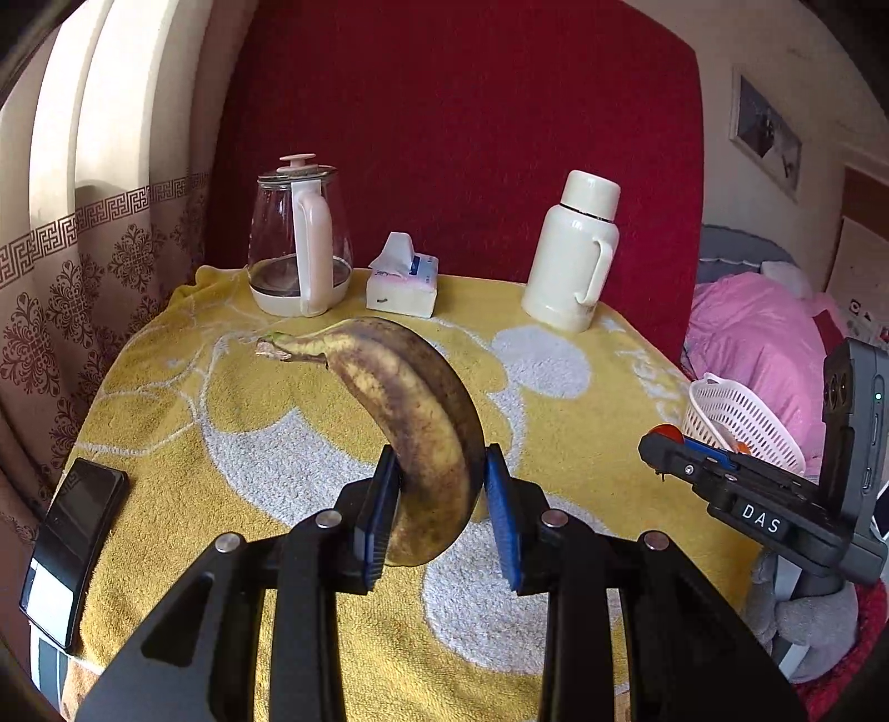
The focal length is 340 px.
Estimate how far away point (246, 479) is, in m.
0.22
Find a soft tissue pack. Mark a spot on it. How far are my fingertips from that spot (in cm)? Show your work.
Where the fingertips would meet: at (440, 455), depth: about 13.1 cm
Soft tissue pack: at (403, 284), depth: about 43.6 cm
Forward = object depth - fingertip depth = 43.6 - 13.1 = 30.5 cm
Right of the fingertips: about -4.9 cm
Down from the fingertips: about -14.1 cm
Total distance = sqrt(forward^2 + right^2 + down^2) = sqrt(30.5^2 + (-4.9)^2 + (-14.1)^2) = 34.0 cm
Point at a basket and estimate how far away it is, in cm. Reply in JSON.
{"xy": [717, 399], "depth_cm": 31.9}
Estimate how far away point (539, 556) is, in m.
0.07
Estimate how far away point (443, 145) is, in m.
0.83
